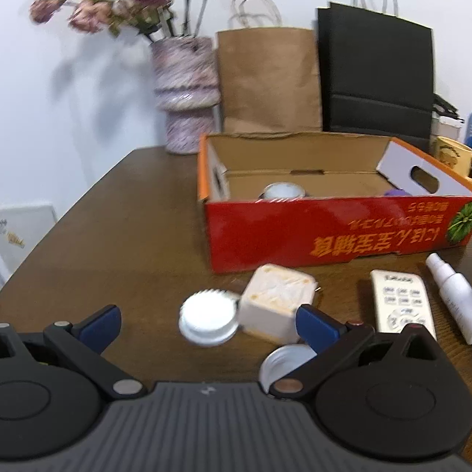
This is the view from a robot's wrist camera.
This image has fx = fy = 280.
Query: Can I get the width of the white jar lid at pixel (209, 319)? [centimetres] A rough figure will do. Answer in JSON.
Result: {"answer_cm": 4}
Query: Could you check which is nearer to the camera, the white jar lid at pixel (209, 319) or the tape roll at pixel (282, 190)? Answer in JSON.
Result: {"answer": "white jar lid"}
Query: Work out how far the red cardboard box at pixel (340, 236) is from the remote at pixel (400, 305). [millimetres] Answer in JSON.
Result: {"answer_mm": 80}
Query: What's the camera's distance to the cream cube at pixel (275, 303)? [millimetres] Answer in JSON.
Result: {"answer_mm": 162}
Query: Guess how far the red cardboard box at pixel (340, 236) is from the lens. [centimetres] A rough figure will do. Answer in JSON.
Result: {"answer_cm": 22}
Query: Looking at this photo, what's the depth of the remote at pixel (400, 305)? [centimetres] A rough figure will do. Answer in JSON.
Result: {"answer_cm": 16}
